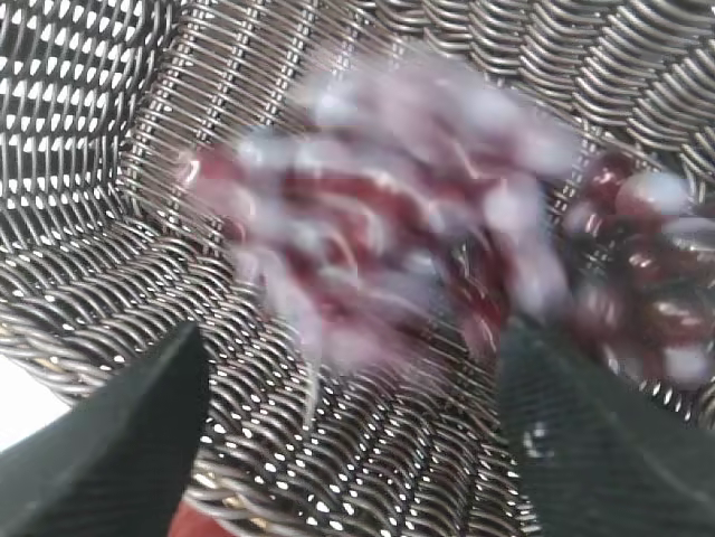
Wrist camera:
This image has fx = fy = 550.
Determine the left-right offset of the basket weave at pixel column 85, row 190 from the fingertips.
13.1 cm left

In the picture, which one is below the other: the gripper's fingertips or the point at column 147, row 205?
the gripper's fingertips

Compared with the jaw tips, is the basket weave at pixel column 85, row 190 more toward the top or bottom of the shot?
top

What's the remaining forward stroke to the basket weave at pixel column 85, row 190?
around 16.7 cm

